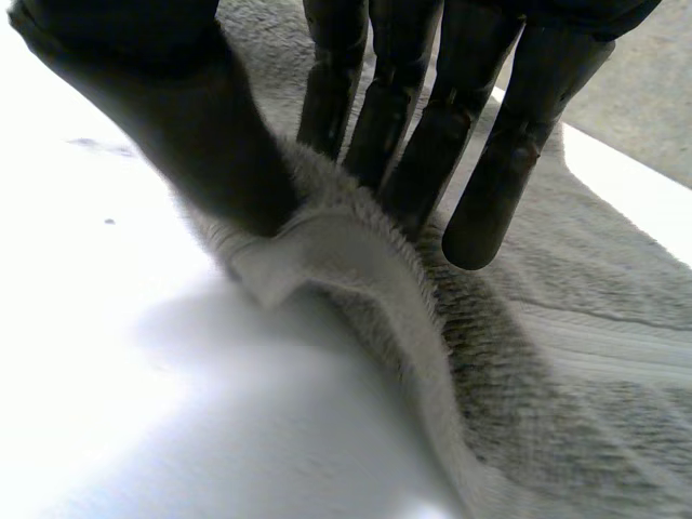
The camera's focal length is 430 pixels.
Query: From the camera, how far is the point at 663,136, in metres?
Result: 0.575 m.
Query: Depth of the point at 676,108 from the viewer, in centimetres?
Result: 56.0 cm.
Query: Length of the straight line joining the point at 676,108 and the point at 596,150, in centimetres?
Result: 11.7 cm.
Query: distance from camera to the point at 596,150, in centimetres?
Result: 56.6 cm.
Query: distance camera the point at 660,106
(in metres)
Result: 0.575 m.
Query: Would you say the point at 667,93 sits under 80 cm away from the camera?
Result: Yep.
